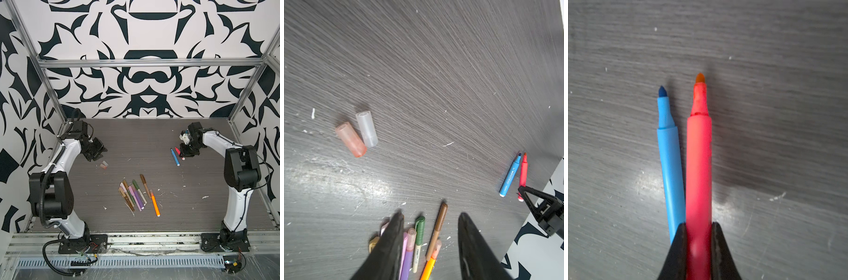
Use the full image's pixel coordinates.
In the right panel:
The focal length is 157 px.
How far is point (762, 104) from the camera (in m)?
0.099
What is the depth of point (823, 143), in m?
0.094
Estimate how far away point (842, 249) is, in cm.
10.3
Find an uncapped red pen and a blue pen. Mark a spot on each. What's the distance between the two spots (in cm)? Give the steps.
Uncapped red pen: pixel (699, 157), depth ≈ 8.7 cm
Blue pen: pixel (671, 164), depth ≈ 11.4 cm
Offset in the image plane ≈ 2.2 cm
Depth offset = 11.4 - 8.7 = 2.7 cm
Straight-line distance = √(offset in the image plane² + depth offset²) = √(2.2² + 2.7²) = 3.5 cm
